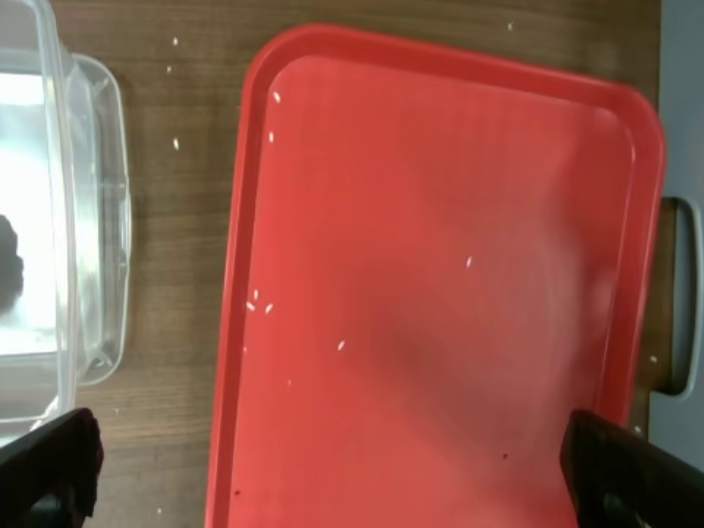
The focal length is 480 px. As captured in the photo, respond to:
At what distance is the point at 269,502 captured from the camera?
0.31 metres

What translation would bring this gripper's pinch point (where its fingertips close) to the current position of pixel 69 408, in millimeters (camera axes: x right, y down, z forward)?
(-114, 27, 99)

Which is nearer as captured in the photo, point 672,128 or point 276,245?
point 276,245

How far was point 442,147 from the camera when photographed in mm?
326

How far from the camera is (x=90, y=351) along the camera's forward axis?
27.5 cm

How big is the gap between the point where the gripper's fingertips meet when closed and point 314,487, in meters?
0.26

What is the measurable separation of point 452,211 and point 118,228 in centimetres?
21.6

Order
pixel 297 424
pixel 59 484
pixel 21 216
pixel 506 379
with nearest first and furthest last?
1. pixel 59 484
2. pixel 21 216
3. pixel 297 424
4. pixel 506 379

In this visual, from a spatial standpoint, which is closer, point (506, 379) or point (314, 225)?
point (314, 225)

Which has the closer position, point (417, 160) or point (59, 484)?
point (59, 484)

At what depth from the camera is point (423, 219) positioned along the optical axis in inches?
12.82

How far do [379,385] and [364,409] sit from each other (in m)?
0.02

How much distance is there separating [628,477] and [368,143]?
0.865ft

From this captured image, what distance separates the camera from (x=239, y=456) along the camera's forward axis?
12.06 inches

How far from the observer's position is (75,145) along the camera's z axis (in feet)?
0.83

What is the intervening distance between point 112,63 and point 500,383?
1.091ft

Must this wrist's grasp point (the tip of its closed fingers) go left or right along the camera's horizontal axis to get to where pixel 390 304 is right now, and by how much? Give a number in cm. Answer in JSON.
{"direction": "right", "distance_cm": 3.0}

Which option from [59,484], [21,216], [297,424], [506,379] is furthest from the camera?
[506,379]

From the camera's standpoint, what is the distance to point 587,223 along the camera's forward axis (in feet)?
1.18

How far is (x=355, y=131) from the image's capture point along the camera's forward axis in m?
0.31

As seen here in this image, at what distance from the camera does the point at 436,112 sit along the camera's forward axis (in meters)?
0.32

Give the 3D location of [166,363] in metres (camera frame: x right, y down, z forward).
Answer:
(-0.117, 0.062, 0.295)

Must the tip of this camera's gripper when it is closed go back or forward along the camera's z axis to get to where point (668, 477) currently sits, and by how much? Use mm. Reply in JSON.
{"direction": "back", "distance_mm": 27}

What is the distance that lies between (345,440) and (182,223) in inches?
7.08

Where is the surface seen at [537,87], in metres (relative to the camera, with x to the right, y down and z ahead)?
(0.129, -0.123, 0.336)

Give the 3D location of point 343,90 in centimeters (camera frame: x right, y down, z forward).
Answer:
(-0.5, -11.1, 30.6)

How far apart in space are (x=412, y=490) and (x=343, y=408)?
0.08 meters
